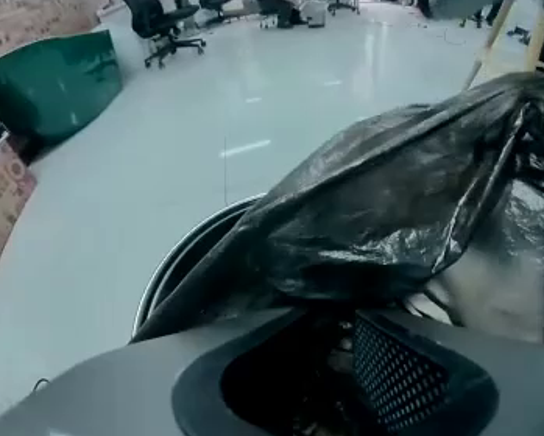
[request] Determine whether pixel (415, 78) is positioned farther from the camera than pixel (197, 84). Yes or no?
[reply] No.
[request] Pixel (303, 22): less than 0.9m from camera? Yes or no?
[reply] No.
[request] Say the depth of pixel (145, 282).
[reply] Roughly 0.56m.
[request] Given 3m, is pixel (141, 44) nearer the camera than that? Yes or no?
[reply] Yes.
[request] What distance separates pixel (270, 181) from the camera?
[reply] Roughly 0.67m.
